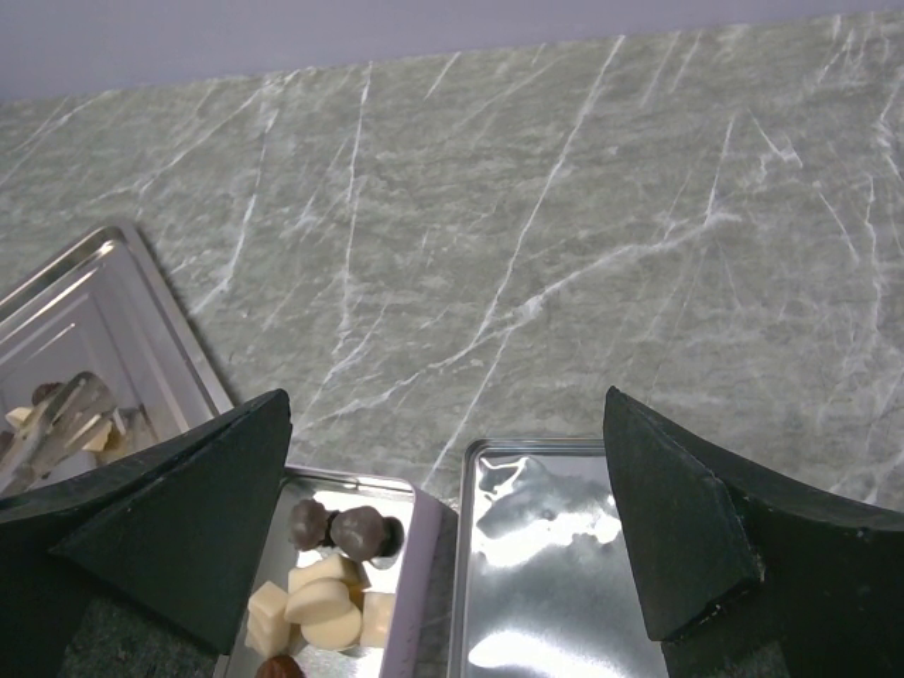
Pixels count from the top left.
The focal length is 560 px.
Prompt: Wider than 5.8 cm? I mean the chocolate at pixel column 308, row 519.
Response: No.

